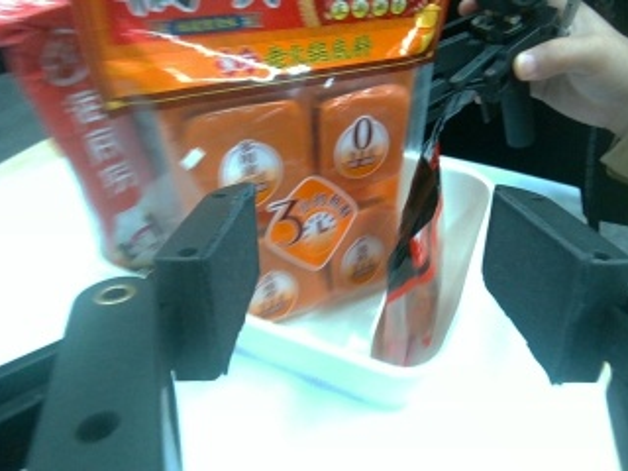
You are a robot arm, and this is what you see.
Comparing how far the spot at pixel column 108, row 36 and the spot at pixel column 309, row 89 are from the camera, the nearer is the spot at pixel column 108, row 36.
Comparing how far the spot at pixel column 538, row 322 and the spot at pixel column 185, row 34 are from the camera, the nearer is the spot at pixel column 538, row 322.
Comparing how far the spot at pixel column 540, row 379 and the spot at pixel column 97, row 28 are from the camera, the nearer is the spot at pixel column 97, row 28.
Measured from the camera, the spot at pixel column 87, row 240 is 360mm away.
The straight-line distance between the spot at pixel column 538, row 322 and the spot at pixel column 540, row 379 is 218mm.
distance from the spot at pixel column 309, row 89 to the spot at pixel column 185, row 34 is roughly 63mm
The distance from the spot at pixel column 97, row 28 to the spot at pixel column 87, row 240 is 230mm.
